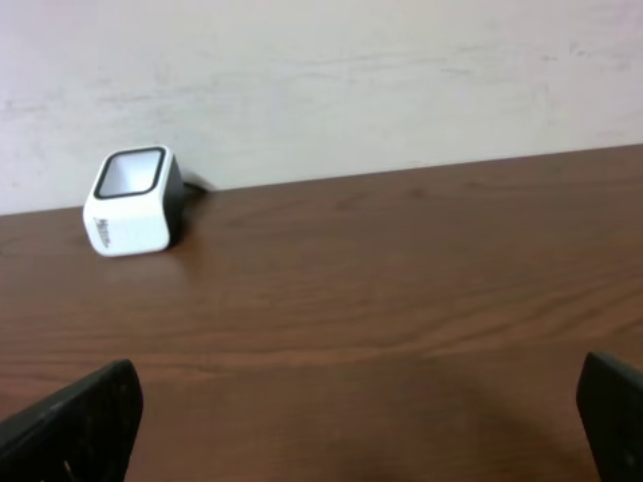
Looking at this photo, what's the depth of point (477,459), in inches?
9.5 inches
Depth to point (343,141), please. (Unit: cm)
58.3 centimetres
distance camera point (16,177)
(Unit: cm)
62.6 centimetres
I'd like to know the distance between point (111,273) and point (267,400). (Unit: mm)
266 millimetres
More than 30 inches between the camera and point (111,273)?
No
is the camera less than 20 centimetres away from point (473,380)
No
